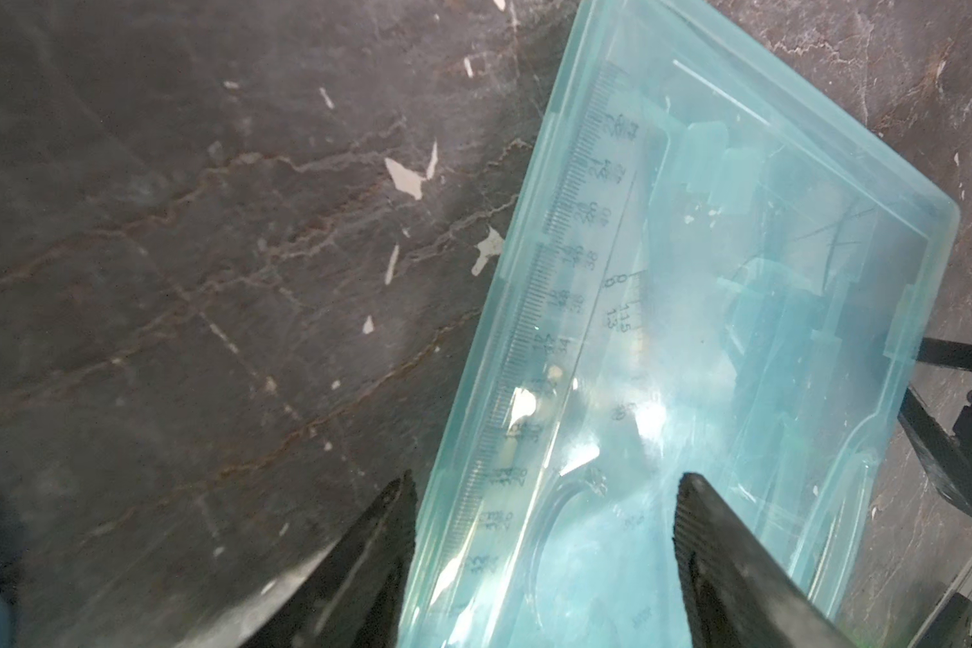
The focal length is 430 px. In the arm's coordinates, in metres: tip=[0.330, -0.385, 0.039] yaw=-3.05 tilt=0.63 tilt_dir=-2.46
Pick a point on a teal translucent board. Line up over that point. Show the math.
Teal translucent board: pixel (712, 293)
Going straight down, the gripper lands at: (509, 462)
Offset right in the image ≈ 0.072 m
Offset up in the image ≈ 0.035 m
Image right, in the arm's axes = (cos(yaw), sin(yaw)) = (cos(-3.05), sin(-3.05)) = (-0.996, -0.091)
Image up, in the arm's axes = (-sin(yaw), cos(yaw)) = (0.091, -0.996)
Move = offset right · image right + offset up · image up = 0.072 · (-0.996, -0.091) + 0.035 · (0.091, -0.996) = (-0.069, -0.041) m
Goal = tip + move = (0.330, -0.385) + (-0.069, -0.041) = (0.261, -0.426) m
Length of the move = √((-0.069)² + (-0.041)²) = 0.080 m
Lined up to begin with (within 0.02 m)? 0.080 ≥ 0.02, so no
